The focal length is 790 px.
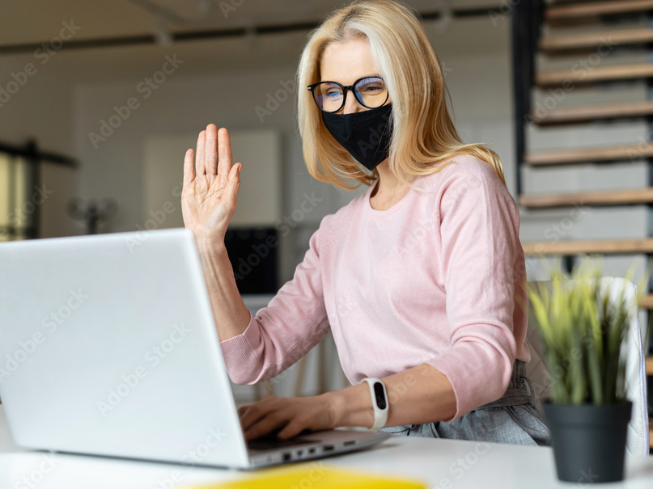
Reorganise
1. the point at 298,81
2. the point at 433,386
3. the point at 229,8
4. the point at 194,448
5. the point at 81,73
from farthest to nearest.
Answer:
1. the point at 81,73
2. the point at 229,8
3. the point at 298,81
4. the point at 433,386
5. the point at 194,448

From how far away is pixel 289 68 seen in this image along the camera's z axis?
26.4 ft

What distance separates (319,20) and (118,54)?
2.15 m

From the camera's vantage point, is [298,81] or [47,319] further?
[298,81]

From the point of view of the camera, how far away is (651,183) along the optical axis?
12.4 ft

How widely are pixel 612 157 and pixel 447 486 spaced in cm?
326

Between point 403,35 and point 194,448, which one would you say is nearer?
point 194,448

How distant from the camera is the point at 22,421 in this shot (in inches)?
41.1

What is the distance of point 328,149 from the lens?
1.71m

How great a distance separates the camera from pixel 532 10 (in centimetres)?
417

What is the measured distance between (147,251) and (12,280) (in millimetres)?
239

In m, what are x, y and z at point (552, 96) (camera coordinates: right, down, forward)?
(2.13, -1.40, 7.39)

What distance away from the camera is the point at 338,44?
4.93 ft

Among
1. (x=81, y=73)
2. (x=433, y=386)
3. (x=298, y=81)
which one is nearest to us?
(x=433, y=386)

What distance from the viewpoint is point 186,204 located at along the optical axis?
1.45 metres

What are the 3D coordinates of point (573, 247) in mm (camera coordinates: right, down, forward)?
(1074, 14, 3413)

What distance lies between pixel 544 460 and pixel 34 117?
8113mm

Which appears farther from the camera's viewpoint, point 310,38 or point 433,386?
point 310,38

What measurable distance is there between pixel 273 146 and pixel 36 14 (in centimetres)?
246

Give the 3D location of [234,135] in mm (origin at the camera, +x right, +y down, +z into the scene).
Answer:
(-937, -1111, 8058)

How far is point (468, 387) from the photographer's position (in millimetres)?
1117

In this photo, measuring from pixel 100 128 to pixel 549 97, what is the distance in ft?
15.4

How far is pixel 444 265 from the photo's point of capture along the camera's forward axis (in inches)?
53.5
